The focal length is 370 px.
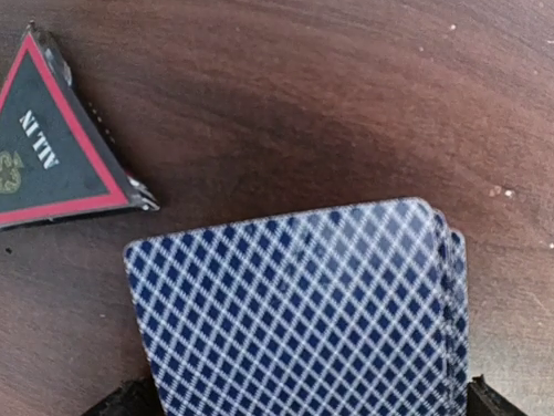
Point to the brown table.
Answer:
[324,72]

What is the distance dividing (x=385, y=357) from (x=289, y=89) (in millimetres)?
69

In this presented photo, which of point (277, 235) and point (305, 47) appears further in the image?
point (305, 47)

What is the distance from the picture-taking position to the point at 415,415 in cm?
6.8

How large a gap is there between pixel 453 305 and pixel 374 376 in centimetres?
2.3

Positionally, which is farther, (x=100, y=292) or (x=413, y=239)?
(x=100, y=292)

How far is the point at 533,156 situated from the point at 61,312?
15.0cm

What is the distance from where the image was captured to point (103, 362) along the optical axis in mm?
96

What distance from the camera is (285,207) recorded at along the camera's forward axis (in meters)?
0.10

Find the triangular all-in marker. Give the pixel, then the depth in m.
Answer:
[38,144], 0.085 m

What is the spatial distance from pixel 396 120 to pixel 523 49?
53 mm

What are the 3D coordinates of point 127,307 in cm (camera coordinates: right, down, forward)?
(-4.2, 2.7, 9.6)

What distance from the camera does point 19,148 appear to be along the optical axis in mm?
85

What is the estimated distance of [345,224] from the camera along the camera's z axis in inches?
2.73

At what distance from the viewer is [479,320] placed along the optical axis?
9.5 centimetres

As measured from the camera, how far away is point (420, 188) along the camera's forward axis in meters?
0.09

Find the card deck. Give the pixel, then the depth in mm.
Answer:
(303, 329), 70 mm

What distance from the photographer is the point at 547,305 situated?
0.10 meters

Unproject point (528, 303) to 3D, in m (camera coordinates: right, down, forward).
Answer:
(0.078, 0.030, 0.095)
